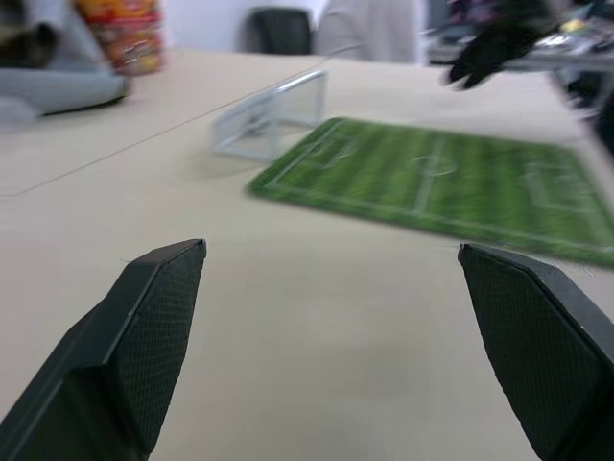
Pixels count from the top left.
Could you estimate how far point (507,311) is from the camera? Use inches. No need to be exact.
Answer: 3 in
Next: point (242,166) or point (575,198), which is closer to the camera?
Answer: point (575,198)
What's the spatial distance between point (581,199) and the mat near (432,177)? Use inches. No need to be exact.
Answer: 4 in
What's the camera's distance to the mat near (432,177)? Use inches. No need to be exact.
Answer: 11 in
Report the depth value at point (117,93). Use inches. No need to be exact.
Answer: 17 in
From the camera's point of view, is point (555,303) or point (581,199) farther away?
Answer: point (581,199)
